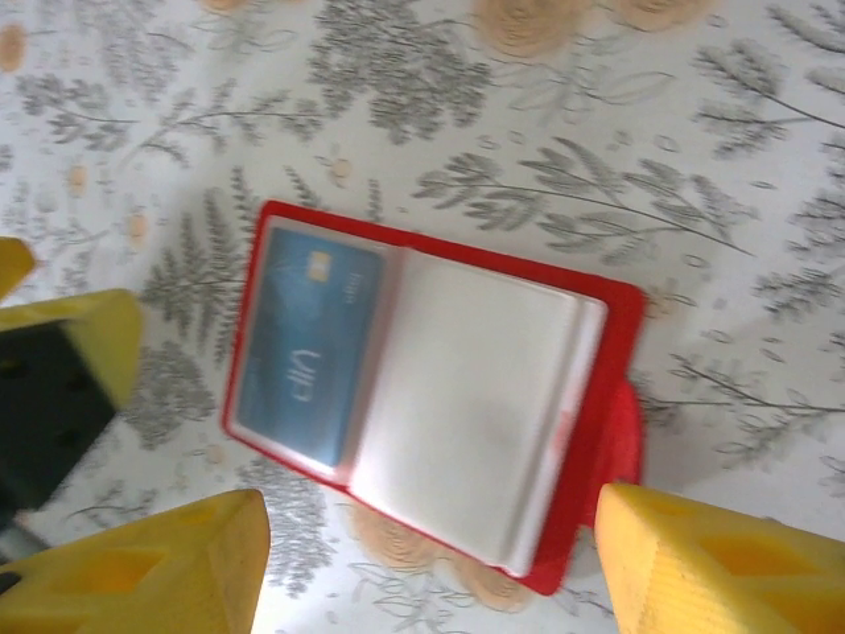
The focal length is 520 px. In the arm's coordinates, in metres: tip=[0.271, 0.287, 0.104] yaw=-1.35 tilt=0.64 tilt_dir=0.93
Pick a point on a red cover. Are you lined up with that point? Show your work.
Red cover: pixel (605, 441)
Going straight down, the gripper lands at: (541, 432)
Gap right in the image ≈ 0.019 m
Gap up in the image ≈ -0.002 m
Image right, in the arm's axes = (cos(yaw), sin(yaw)) = (cos(-1.35), sin(-1.35)) = (0.219, -0.976)
Image up, in the arm's axes = (-sin(yaw), cos(yaw)) = (0.976, 0.219)
Move = gap right × image right + gap up × image up = 0.019 × (0.219, -0.976) + (-0.002) × (0.976, 0.219) = (0.002, -0.019) m
New position = tip + move = (0.271, 0.287) + (0.002, -0.019) = (0.273, 0.268) m
Distance to move = √(0.002² + (-0.019)²) = 0.019 m
Lined up (within 0.02 m)? 0.019 < 0.02, so yes
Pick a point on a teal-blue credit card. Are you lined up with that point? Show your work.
Teal-blue credit card: pixel (318, 287)
Going straight down, the gripper lands at: (541, 432)
Gap right in the image ≈ -0.085 m
Gap up in the image ≈ 0.051 m
Image right, in the arm's axes = (cos(yaw), sin(yaw)) = (cos(-1.35), sin(-1.35)) = (0.219, -0.976)
Image up, in the arm's axes = (-sin(yaw), cos(yaw)) = (0.976, 0.219)
Move = gap right × image right + gap up × image up = -0.085 × (0.219, -0.976) + 0.051 × (0.976, 0.219) = (0.031, 0.094) m
New position = tip + move = (0.271, 0.287) + (0.031, 0.094) = (0.302, 0.381) m
Distance to move = √(0.031² + 0.094²) = 0.099 m
Lined up (within 0.02 m)? 0.099 ≥ 0.02, so no
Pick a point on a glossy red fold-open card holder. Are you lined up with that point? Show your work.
Glossy red fold-open card holder: pixel (439, 379)
Going straight down, the gripper lands at: (541, 432)
Gap right in the image ≈ -0.036 m
Gap up in the image ≈ 0.016 m
Image right, in the arm's axes = (cos(yaw), sin(yaw)) = (cos(-1.35), sin(-1.35)) = (0.219, -0.976)
Image up, in the arm's axes = (-sin(yaw), cos(yaw)) = (0.976, 0.219)
Move = gap right × image right + gap up × image up = -0.036 × (0.219, -0.976) + 0.016 × (0.976, 0.219) = (0.008, 0.039) m
New position = tip + move = (0.271, 0.287) + (0.008, 0.039) = (0.279, 0.326) m
Distance to move = √(0.008² + 0.039²) = 0.040 m
Lined up (within 0.02 m)? 0.040 ≥ 0.02, so no
